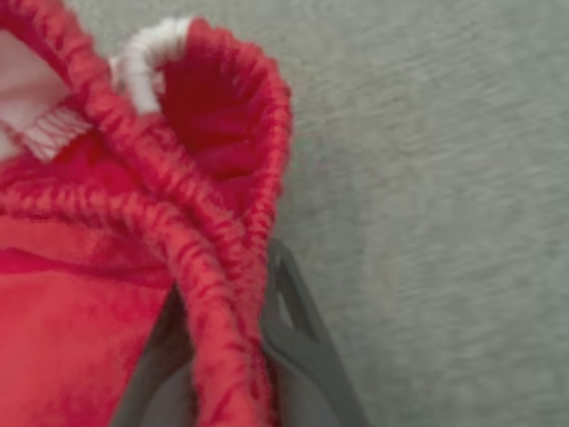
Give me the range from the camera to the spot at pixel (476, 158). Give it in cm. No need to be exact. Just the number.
12
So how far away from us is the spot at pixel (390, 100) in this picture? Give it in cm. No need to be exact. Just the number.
13
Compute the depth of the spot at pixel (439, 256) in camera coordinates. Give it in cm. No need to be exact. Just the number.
11
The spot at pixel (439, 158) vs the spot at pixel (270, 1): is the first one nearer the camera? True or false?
True.
